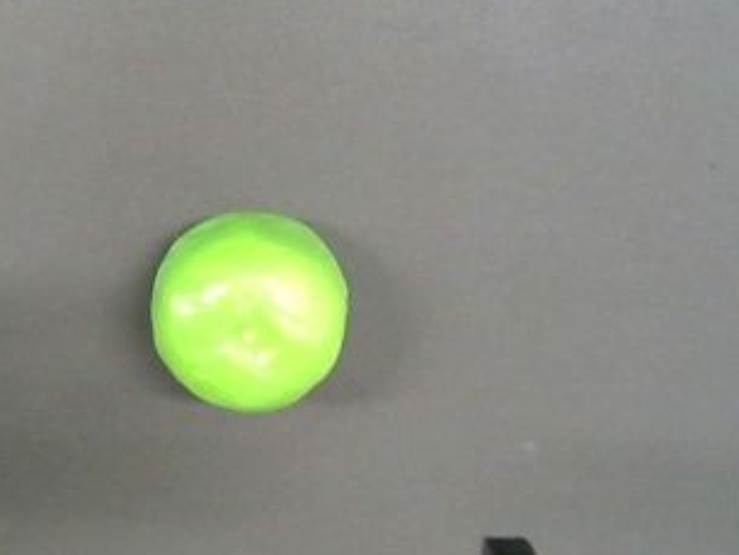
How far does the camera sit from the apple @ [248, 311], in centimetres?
34.1 centimetres

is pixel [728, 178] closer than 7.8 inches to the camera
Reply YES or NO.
NO

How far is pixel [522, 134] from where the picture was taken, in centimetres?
40.8 centimetres

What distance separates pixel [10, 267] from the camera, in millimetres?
388 millimetres

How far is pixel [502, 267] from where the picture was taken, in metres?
0.420 metres

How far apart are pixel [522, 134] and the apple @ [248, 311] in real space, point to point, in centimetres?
14.7 centimetres

